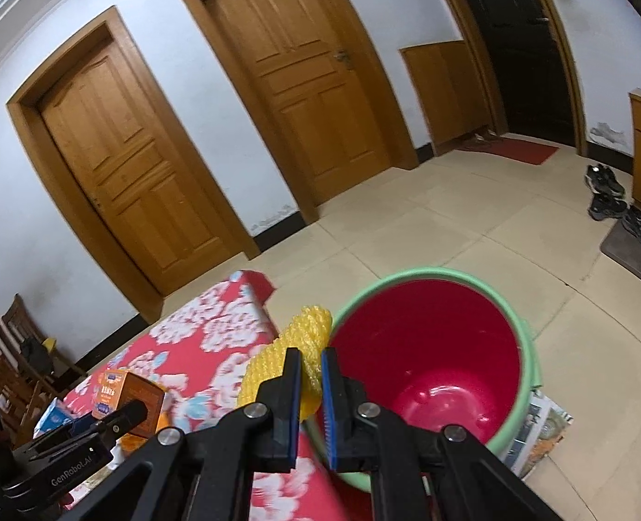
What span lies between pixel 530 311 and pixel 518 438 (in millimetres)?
585

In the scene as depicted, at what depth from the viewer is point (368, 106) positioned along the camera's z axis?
74.44 inches

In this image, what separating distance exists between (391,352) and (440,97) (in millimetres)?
2129

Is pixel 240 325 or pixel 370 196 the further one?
pixel 370 196

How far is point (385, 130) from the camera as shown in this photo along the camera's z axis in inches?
76.82

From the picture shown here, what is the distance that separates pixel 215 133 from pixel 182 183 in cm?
44.2

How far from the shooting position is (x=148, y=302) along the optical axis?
177.8cm

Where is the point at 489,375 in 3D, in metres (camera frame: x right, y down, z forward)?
(0.249, 0.161, 0.336)

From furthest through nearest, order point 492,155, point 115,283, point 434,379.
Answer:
point 492,155 → point 115,283 → point 434,379

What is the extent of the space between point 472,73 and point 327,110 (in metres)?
1.32

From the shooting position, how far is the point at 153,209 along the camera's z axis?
5.596 feet

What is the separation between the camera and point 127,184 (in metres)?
1.57

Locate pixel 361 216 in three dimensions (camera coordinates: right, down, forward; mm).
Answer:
(248, -263, 1685)

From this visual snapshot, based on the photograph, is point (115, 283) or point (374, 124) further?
point (374, 124)

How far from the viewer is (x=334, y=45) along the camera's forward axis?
5.261 feet

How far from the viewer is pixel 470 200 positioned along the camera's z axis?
4.473ft

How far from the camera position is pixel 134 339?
1715 millimetres

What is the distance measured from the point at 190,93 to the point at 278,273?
1189 millimetres

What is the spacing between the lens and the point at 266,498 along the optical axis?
161 millimetres

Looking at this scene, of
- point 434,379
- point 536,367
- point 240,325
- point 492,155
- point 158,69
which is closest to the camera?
point 536,367

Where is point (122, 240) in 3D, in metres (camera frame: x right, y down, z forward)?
(-1.449, -0.179, 1.715)

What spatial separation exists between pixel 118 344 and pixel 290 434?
2332mm
